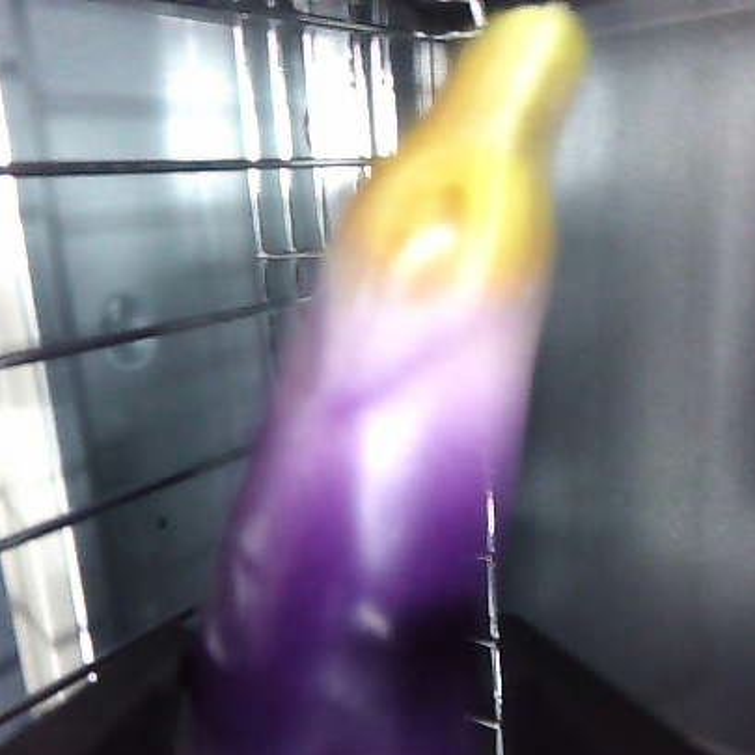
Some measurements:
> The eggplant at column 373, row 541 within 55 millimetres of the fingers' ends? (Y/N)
Y.
